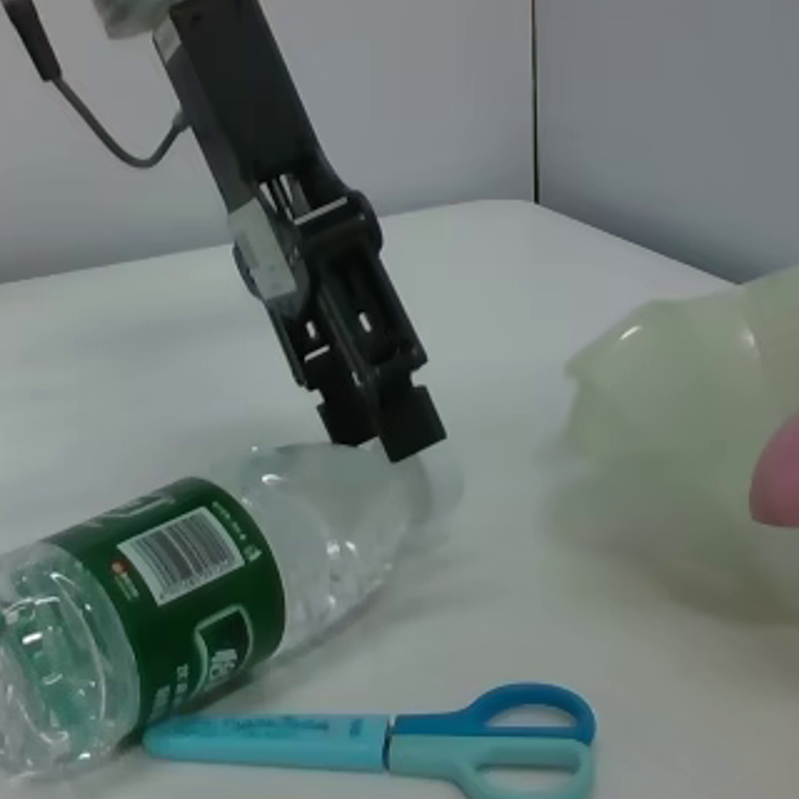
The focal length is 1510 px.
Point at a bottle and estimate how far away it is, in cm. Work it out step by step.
Location: (86, 635)
Edge pixels: (165, 486), (243, 673)
Apparent size = √((243 - 165)² + (673 - 486)²) = 203 px
Physical size ≈ 5.8 cm
Distance from the camera = focal length · physical size / apparent size = 1510 · 5.8 / 203 = 43.1 cm
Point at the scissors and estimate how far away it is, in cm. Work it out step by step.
Location: (453, 747)
Edge pixels: (148, 751), (590, 751)
Apparent size = 590 - 148 = 442 px
Physical size ≈ 12.0 cm
Distance from the camera = focal length · physical size / apparent size = 1510 · 12.0 / 442 = 41.0 cm
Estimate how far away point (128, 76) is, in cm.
85.9
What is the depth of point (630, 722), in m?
0.423
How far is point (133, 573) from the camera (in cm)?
40.3
